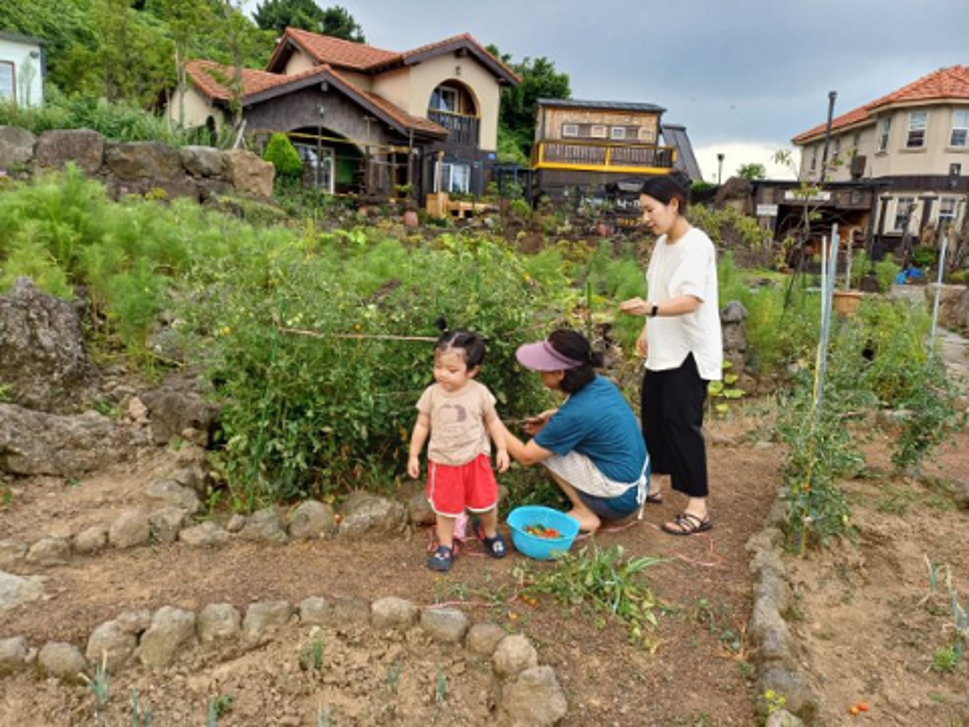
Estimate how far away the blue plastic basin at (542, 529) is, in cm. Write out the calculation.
Edges: (506, 523), (579, 524)
Physical span ≈ 31.3 cm
Span in pixels = √((579 - 506)² + (524 - 523)²) = 73 px
Focal length ≈ 700 px
Depth = focal length · physical span / span in pixels = 700 · 31.3 / 73 = 300.1 cm
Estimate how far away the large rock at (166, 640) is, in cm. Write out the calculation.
Edges: (182, 608), (150, 667)
Physical span ≈ 22.0 cm
Span in pixels = √((182 - 150)² + (667 - 608)²) = 67 px
Depth = focal length · physical span / span in pixels = 700 · 22.0 / 67 = 229.9 cm
